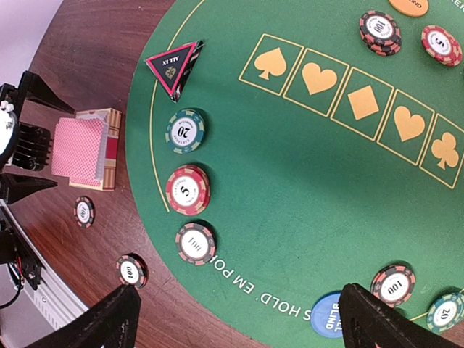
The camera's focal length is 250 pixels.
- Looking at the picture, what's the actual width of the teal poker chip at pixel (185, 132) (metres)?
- Best guess: 0.041 metres.
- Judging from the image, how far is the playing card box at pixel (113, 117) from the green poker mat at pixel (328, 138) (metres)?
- It comes to 0.222 metres.
